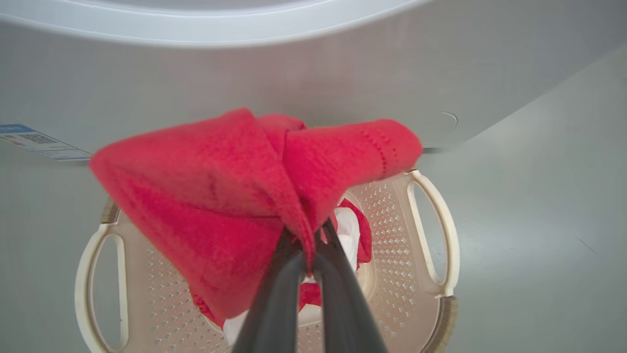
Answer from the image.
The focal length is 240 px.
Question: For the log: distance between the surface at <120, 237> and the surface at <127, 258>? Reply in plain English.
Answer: Close to 0.8 inches.

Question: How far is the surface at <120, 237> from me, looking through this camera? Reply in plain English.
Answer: Roughly 8.1 inches from the viewpoint.

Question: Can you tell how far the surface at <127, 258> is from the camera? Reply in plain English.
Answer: Depth: 8.3 inches.

